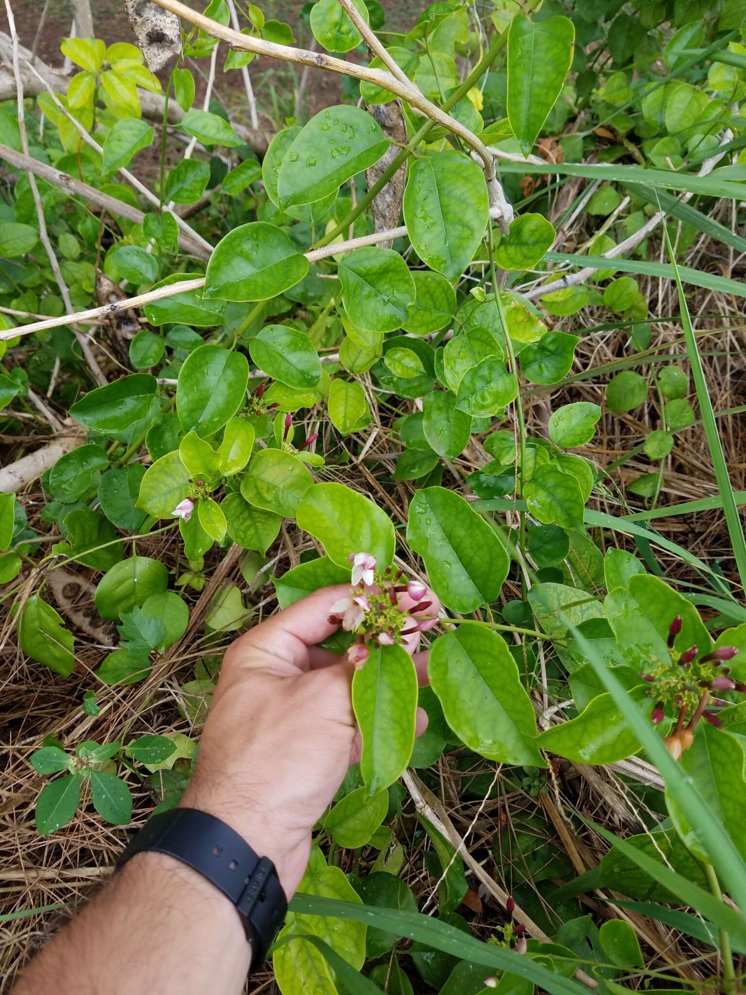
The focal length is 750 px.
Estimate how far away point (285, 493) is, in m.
0.37
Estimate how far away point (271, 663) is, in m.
0.34
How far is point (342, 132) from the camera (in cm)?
29.4
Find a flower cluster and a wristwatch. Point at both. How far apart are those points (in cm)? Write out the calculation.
Flower cluster: at (379, 608), depth ~ 29.6 cm
Wristwatch: at (220, 867), depth ~ 30.7 cm
Gap in the image plane ~ 12.6 cm
Depth gap = 30.7 - 29.6 = 1.1 cm
Distance = sqrt(gap in the image plane**2 + depth gap**2) = sqrt(12.6**2 + 1.1**2) = 12.6 cm
